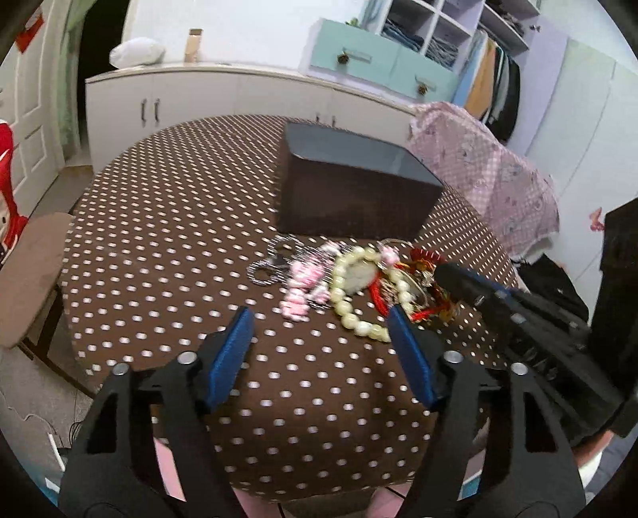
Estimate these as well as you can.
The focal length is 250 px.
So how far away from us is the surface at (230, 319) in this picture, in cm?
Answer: 13.1 centimetres.
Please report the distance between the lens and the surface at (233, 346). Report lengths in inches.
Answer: 3.3 inches.
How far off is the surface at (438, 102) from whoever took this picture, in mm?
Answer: 919 millimetres.
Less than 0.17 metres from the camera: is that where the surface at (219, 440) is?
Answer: Yes.
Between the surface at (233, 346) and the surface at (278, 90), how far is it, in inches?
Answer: 38.5 inches.
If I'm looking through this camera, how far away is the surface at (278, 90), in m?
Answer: 0.809 metres.
